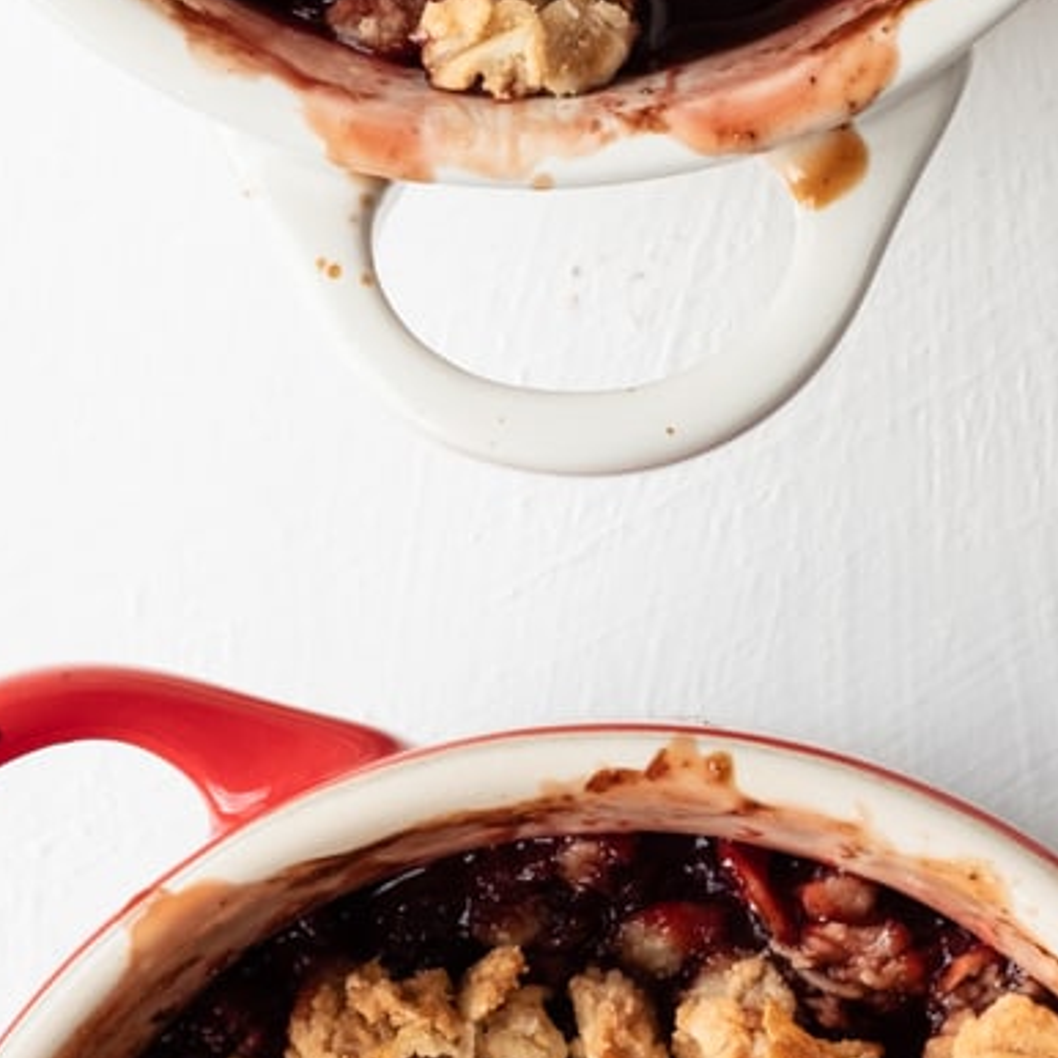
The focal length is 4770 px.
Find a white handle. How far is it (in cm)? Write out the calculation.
Position in the image: (612, 407)
Endpoints: (338, 343), (872, 272)
Apparent size = √((872 − 338)² + (343 − 272)²) = 539 px
True size ≈ 3.7 cm
Depth = focal length × true size ÷ apparent size = 4770 × 3.7 ÷ 539 = 32.7 cm
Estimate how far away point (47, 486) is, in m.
0.373
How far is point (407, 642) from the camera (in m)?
0.373
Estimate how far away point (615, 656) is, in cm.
37.3
